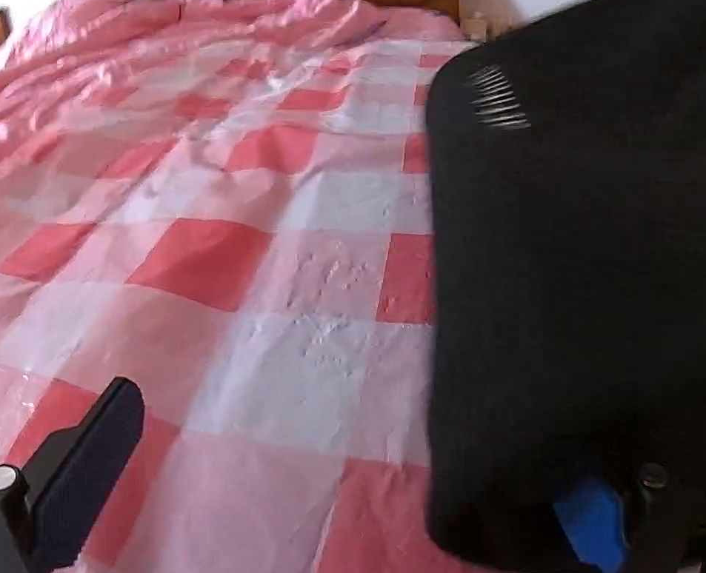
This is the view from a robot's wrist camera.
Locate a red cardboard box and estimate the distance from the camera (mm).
This photo doesn't show any red cardboard box.
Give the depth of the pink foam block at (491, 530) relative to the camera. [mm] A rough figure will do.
I can't find the pink foam block in this picture.
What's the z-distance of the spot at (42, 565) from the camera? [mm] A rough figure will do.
Roughly 52 mm.
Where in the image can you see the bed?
(212, 243)
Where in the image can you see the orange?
The camera can't see the orange from here.
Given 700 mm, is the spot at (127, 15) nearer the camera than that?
No.
